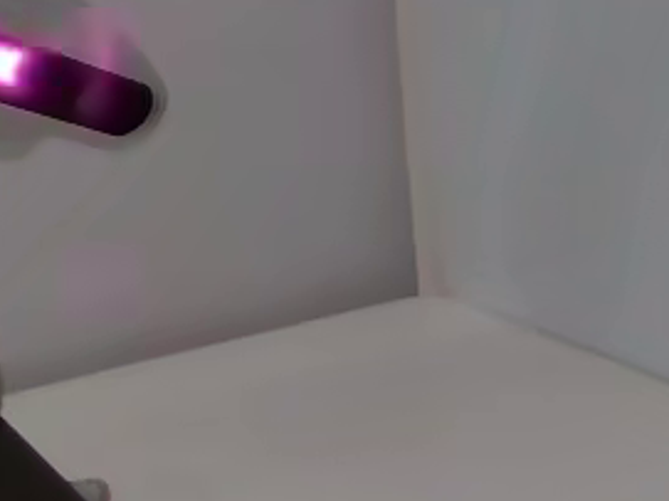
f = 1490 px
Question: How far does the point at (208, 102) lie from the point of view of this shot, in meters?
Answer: 0.811 m.

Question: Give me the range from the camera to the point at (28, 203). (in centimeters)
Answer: 77.9 cm.

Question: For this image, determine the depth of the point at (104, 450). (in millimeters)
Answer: 694 mm.

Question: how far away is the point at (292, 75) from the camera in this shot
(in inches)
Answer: 32.6 in.

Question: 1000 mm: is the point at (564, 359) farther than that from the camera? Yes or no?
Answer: No.

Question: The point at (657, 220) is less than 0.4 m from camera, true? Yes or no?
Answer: No.

